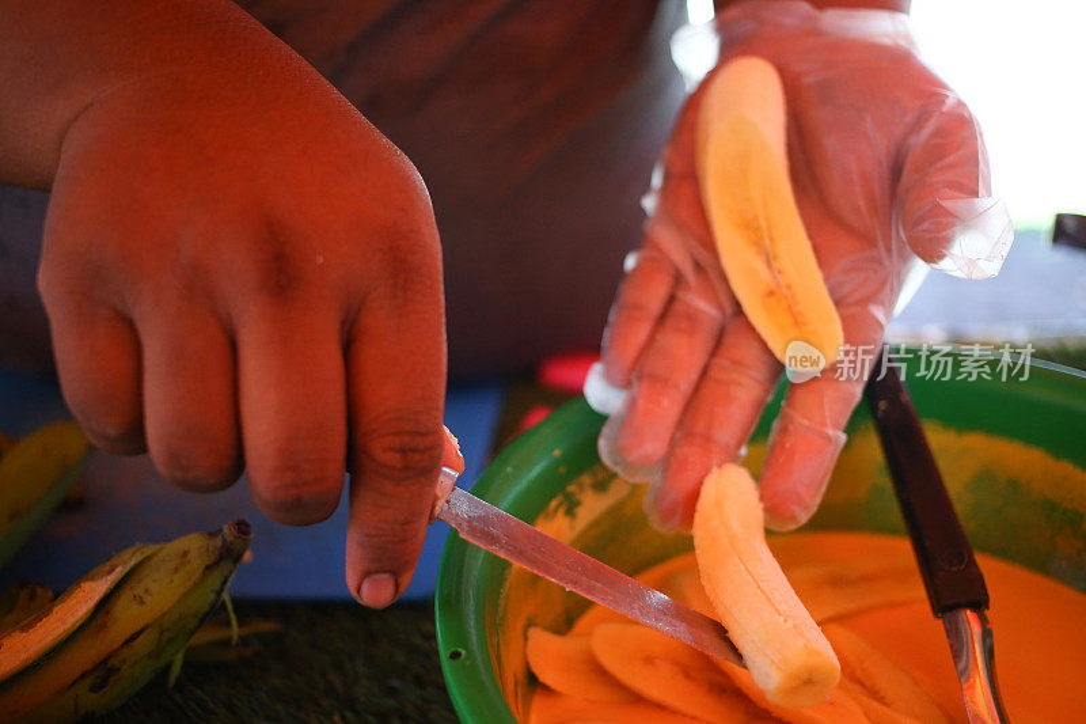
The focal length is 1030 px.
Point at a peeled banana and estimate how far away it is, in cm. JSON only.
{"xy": [762, 213], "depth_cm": 36.9}
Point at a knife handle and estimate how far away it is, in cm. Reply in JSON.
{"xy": [923, 496], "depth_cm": 34.1}
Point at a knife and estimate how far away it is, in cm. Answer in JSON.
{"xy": [577, 572], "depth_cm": 29.2}
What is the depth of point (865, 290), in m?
0.382
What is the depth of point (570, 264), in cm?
52.3
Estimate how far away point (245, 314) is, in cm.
22.0
